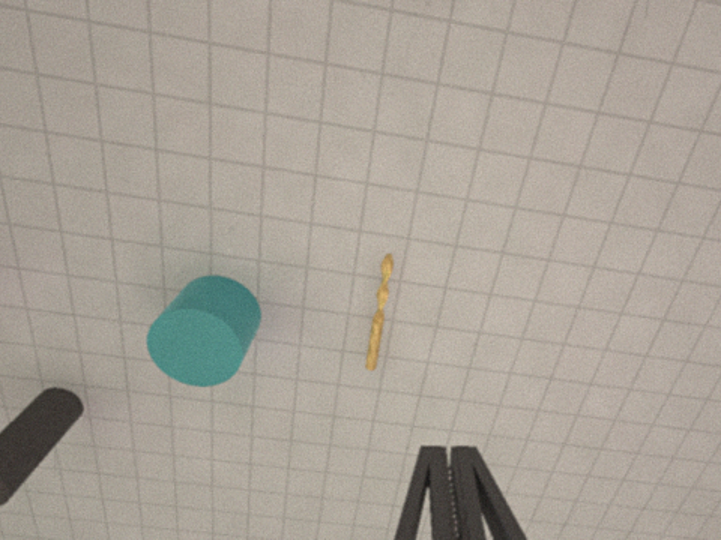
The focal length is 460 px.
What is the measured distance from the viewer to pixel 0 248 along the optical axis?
0.672 ft

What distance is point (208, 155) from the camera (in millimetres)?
181

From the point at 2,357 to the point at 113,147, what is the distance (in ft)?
0.405

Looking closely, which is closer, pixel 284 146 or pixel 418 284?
pixel 284 146

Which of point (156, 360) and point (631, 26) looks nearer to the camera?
point (631, 26)

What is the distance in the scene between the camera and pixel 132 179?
0.188m

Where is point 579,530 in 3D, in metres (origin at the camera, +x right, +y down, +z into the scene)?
(0.128, 0.152, 0.261)

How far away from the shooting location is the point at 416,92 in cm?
16.6

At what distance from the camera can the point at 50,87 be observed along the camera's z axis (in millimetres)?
175

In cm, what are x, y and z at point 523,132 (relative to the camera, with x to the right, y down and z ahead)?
(6.1, -5.1, 16.9)

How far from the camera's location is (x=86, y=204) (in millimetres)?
194

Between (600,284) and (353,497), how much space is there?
17.4cm

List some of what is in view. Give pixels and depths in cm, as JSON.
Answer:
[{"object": "cylinder", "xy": [205, 332], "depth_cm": 18.2}]

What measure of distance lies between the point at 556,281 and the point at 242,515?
0.710 feet

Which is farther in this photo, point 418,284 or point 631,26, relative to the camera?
point 418,284

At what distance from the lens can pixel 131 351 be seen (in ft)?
0.735

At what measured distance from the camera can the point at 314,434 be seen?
24.0 centimetres

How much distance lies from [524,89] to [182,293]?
0.154 metres
